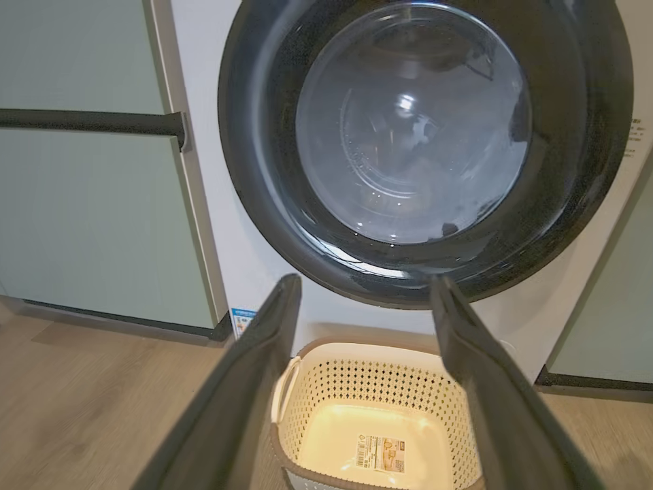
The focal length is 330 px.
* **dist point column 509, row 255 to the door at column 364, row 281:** 21.2 cm
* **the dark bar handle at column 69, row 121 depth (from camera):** 53.0 cm
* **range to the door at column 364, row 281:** 51.2 cm
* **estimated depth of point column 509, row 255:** 42.6 cm
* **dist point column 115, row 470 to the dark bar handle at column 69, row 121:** 56.7 cm
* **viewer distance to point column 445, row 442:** 55.0 cm
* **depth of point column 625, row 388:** 58.2 cm
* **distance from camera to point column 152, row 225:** 60.0 cm
